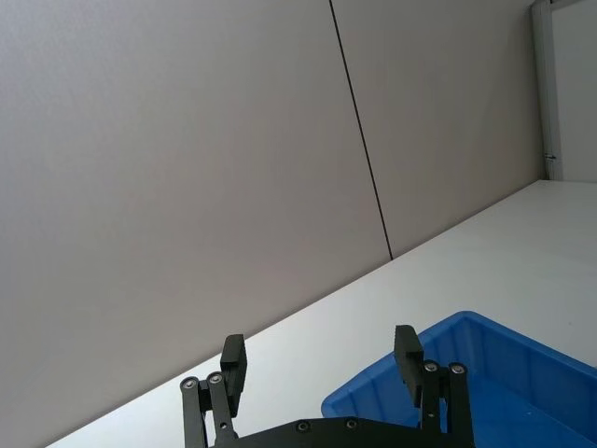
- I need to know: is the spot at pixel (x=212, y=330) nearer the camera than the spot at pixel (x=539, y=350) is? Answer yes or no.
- No
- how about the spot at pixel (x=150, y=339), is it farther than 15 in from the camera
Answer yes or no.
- Yes
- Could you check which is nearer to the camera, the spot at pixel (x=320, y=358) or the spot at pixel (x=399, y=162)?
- The spot at pixel (x=320, y=358)
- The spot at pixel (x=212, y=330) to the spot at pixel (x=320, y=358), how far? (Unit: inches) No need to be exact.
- 7 in
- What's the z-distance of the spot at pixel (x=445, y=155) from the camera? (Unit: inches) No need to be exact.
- 27 in
